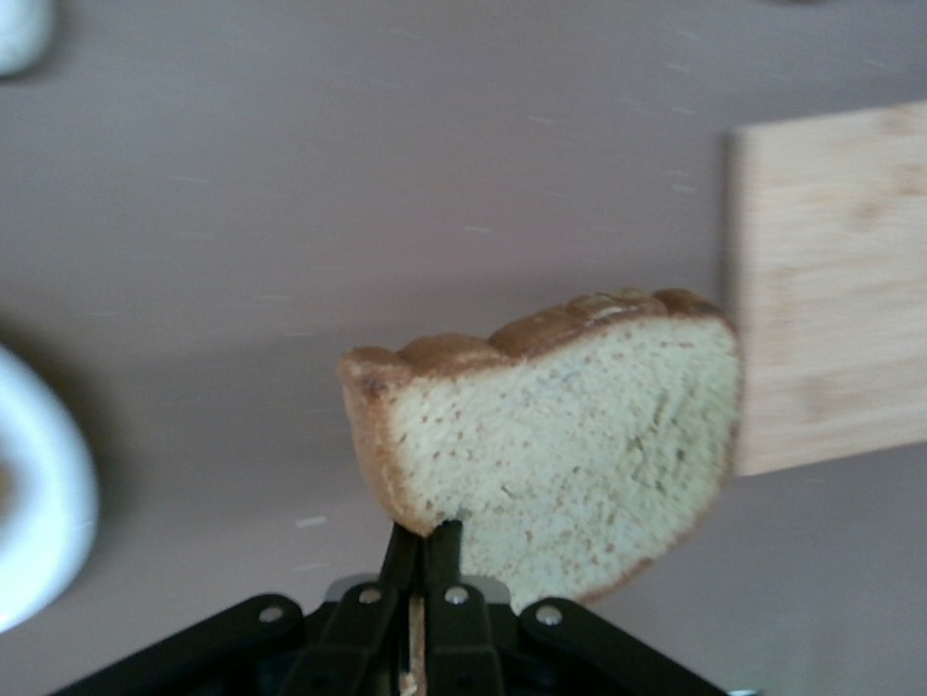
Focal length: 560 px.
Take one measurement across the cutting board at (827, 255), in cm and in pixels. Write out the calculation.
True size ≈ 23.6 cm
Edge pixels: (827, 116), (827, 458)
Apparent size = 458 - 116 = 342 px
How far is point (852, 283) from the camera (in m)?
0.366
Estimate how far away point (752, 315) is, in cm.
36.3
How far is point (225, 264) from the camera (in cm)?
32.2
